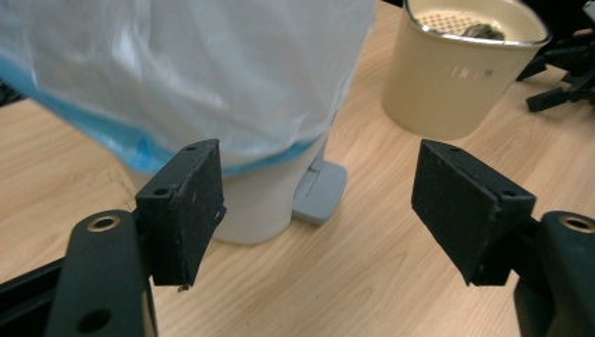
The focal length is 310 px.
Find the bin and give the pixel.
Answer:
(209, 70)

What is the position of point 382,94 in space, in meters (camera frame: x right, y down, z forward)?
(0.118, -0.103, 0.425)

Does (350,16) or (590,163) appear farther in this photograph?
(590,163)

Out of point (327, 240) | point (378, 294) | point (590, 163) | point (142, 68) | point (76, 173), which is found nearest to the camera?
point (142, 68)

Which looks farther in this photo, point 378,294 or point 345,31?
point 378,294

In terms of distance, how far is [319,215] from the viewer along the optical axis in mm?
270

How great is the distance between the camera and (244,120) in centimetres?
14.2

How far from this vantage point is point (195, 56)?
12.0 cm

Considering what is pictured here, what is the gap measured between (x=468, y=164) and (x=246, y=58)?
0.09m

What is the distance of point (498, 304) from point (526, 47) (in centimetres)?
23.5

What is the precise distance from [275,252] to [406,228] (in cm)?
12.9

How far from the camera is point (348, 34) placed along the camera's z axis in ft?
0.52

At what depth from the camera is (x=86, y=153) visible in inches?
13.75

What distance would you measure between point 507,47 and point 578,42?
0.24 metres

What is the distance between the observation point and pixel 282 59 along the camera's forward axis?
5.23 inches

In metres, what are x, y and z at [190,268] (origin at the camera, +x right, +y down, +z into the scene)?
(-0.028, 0.026, 0.080)

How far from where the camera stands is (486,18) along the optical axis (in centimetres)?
37.4

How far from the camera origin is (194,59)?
0.397ft
